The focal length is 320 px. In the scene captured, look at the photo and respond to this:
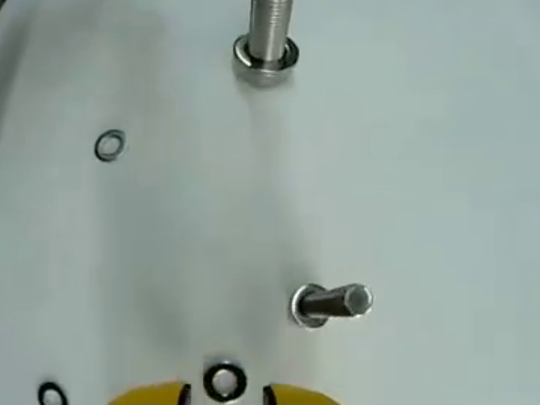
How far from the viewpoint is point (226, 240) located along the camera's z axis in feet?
0.464

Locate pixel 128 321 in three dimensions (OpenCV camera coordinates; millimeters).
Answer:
(-62, 52, 124)

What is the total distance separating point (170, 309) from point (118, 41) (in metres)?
0.175

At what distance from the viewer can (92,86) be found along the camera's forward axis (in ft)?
0.538

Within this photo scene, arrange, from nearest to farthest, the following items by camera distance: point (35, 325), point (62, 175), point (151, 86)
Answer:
1. point (35, 325)
2. point (62, 175)
3. point (151, 86)

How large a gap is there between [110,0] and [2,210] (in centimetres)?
18.1

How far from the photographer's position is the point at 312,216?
15.0 centimetres

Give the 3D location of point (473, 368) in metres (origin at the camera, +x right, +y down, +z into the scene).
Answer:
(0.119, 0.084, 0.135)

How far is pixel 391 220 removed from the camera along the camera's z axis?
155 mm

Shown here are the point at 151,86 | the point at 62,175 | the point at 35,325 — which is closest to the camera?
the point at 35,325

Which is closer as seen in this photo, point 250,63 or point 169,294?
point 169,294

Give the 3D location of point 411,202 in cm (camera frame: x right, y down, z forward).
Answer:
(7.6, -0.2, 16.0)

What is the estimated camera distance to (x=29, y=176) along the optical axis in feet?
0.462

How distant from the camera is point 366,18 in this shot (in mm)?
211

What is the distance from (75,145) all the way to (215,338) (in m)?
0.125

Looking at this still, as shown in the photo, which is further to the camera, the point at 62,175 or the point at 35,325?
the point at 62,175

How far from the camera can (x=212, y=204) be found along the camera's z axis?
0.146 metres

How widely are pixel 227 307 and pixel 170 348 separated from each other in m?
0.031

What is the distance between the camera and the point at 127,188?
14.4 centimetres

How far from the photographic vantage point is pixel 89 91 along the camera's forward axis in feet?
0.534

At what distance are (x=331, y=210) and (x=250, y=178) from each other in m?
0.042

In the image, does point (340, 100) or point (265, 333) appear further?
point (340, 100)

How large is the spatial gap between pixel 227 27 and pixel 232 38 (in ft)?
0.039
